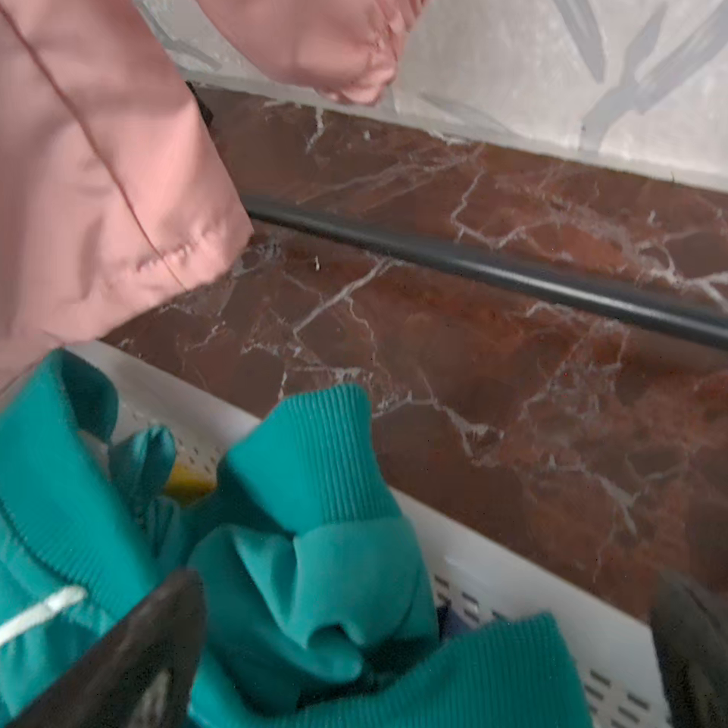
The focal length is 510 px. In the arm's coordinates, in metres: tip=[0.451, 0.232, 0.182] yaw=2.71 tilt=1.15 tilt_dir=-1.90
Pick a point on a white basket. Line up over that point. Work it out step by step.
White basket: pixel (538, 599)
Going straight down, the gripper lands at: (466, 633)
Error right in the image ~ 0.020 m
Error up in the image ~ 0.010 m
Image right, in the arm's axes = (cos(yaw), sin(yaw)) = (cos(2.71), sin(2.71)) = (-0.908, 0.418)
Image up, in the arm's axes = (-sin(yaw), cos(yaw)) = (-0.418, -0.908)
Move = error right * image right + error up * image up = 0.020 * (-0.908, 0.418) + 0.010 * (-0.418, -0.908) = (-0.022, -0.001) m
Goal = tip + move = (0.451, 0.232) + (-0.022, -0.001) = (0.429, 0.231) m
Distance to move = sqrt((-0.022)**2 + (-0.001)**2) = 0.022 m
Lined up to begin with (within 0.02 m)? 0.022 >= 0.02, so no
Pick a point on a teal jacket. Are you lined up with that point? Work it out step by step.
Teal jacket: pixel (264, 551)
Going straight down, the gripper lands at: (466, 633)
Error right in the image ~ -0.056 m
Error up in the image ~ 0.019 m
Image right, in the arm's axes = (cos(yaw), sin(yaw)) = (cos(2.71), sin(2.71)) = (-0.908, 0.418)
Image up, in the arm's axes = (-sin(yaw), cos(yaw)) = (-0.418, -0.908)
Move = error right * image right + error up * image up = -0.056 * (-0.908, 0.418) + 0.019 * (-0.418, -0.908) = (0.043, -0.041) m
Goal = tip + move = (0.451, 0.232) + (0.043, -0.041) = (0.494, 0.191) m
Distance to move = sqrt(0.043**2 + (-0.041)**2) = 0.059 m
Lined up (within 0.02 m)? 0.059 >= 0.02, so no
